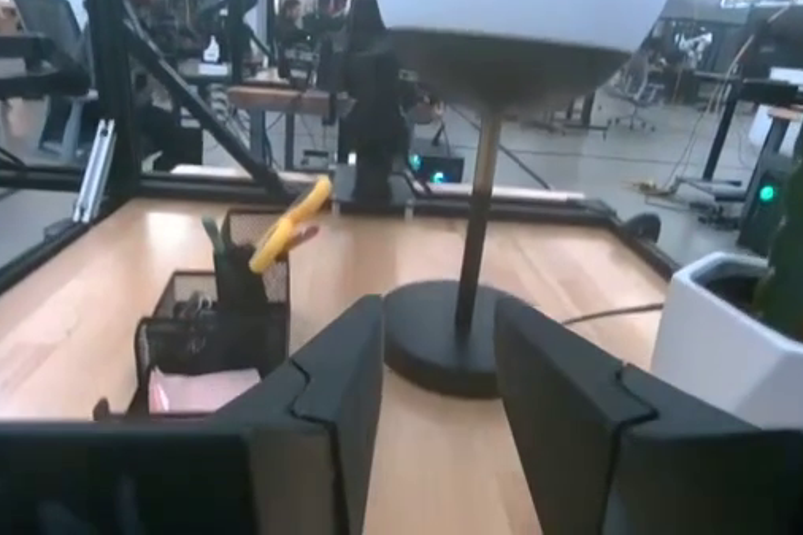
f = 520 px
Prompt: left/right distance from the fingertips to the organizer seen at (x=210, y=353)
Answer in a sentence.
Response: The left/right displacement of the organizer seen at (x=210, y=353) relative to the tool tip is 13.8 centimetres to the left.

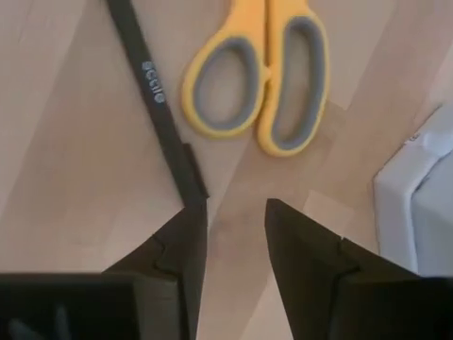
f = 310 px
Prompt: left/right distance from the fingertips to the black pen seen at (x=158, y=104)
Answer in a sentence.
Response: The left/right displacement of the black pen seen at (x=158, y=104) relative to the tool tip is 3.3 centimetres to the left.

